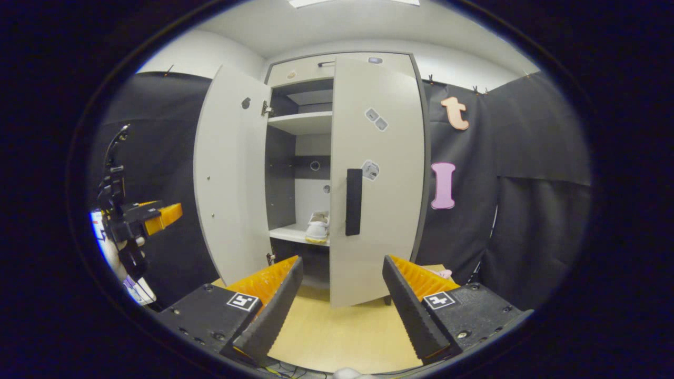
Q1. between the surface at (434,192) and the surface at (309,316) which is further from camera
A1. surface at (434,192)

Q2. Report the depth value at the surface at (409,105). Report lengths in centimeters. Roughly is fine.
A2. 37

Q3. What is the depth value of the surface at (432,218)? Report lengths in centimeters. Roughly is fine.
A3. 90

Q4. Now find how far the surface at (422,172) is from the surface at (434,192). Report lengths in centimeters. Roughly is fine.
A4. 60

Q5. Estimate the distance that separates the surface at (309,316) and the surface at (369,73). Report lengths in centimeters. Roughly is fine.
A5. 94

Q6. what is distance of the surface at (404,195) to the camera
Report lengths in centimeters. Roughly is fine.
A6. 41

Q7. Find the depth of the surface at (369,73). Report lengths in centimeters. Roughly is fine.
A7. 35

Q8. What's the range from the camera to the surface at (422,172)? Report lengths in centimeters. Roughly is fine.
A8. 40

